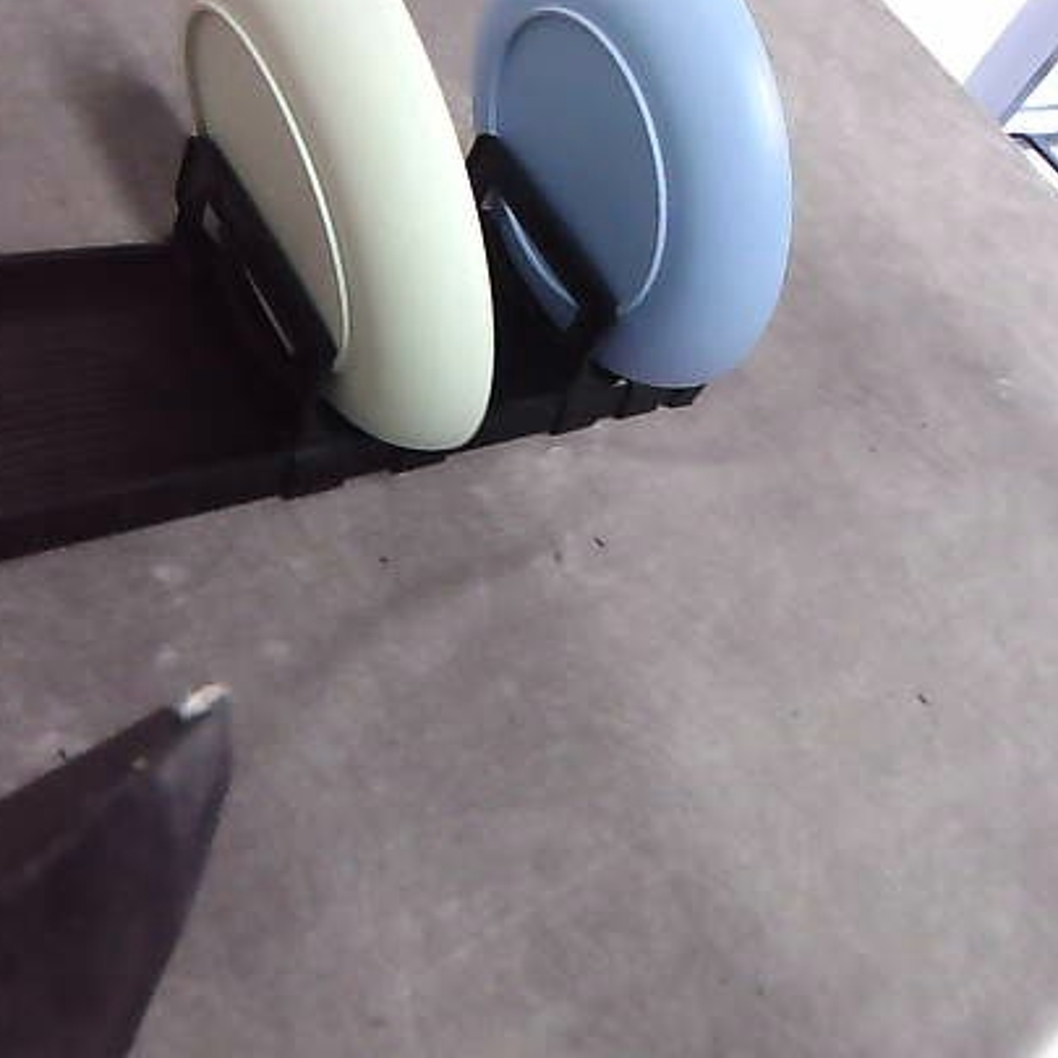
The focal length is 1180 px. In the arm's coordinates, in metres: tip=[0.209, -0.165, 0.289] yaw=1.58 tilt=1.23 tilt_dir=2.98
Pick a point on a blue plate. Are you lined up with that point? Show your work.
Blue plate: pixel (625, 71)
Where the gripper would land, going straight down: below the image
Error right in the image: about 0.020 m
Error up in the image: about 0.328 m
Image right, in the arm's axes = (cos(yaw), sin(yaw)) = (cos(1.58), sin(1.58)) = (-0.009, 1.000)
Image up, in the arm's axes = (-sin(yaw), cos(yaw)) = (-1.000, -0.009)
Move = error right * image right + error up * image up = 0.020 * (-0.009, 1.000) + 0.328 * (-1.000, -0.009) = (-0.328, 0.017) m
New position = tip + move = (0.209, -0.165) + (-0.328, 0.017) = (-0.119, -0.148) m
Distance to move = sqrt((-0.328)^2 + 0.017^2) = 0.328 m
Lined up (within 0.02 m)? 0.328 >= 0.02, so no
